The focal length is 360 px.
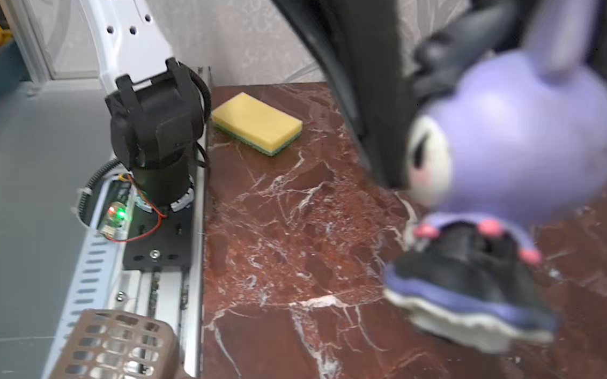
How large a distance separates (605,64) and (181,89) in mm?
293

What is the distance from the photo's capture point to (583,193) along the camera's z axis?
67 millimetres

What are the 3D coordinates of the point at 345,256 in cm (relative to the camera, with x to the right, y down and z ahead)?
(3.9, 6.6, 39.3)

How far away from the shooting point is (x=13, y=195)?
0.385 metres

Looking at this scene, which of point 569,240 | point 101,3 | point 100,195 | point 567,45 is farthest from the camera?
point 569,240

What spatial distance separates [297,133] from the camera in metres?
0.516

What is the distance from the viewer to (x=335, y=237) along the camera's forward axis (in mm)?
408

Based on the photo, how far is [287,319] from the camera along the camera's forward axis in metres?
0.334

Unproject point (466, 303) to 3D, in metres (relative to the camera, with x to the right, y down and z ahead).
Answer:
(0.026, 0.018, 0.066)

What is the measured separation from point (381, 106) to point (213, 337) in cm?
29.1

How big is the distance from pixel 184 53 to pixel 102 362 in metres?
0.520

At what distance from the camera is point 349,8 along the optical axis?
0.065 metres

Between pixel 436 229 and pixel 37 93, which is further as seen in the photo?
pixel 37 93

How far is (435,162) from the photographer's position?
7.0 cm

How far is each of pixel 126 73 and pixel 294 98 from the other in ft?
1.126

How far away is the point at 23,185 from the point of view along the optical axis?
1.306 ft

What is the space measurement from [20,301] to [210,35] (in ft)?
1.603

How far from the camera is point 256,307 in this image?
0.337m

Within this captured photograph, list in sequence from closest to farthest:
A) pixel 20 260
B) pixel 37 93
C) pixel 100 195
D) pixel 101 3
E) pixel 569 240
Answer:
pixel 101 3 < pixel 20 260 < pixel 100 195 < pixel 569 240 < pixel 37 93

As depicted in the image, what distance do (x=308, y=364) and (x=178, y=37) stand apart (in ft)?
1.770

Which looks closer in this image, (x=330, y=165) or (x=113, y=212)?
(x=113, y=212)

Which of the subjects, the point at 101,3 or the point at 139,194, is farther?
the point at 139,194

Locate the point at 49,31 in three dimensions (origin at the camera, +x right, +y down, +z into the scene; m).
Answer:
(-0.430, -0.253, 0.548)
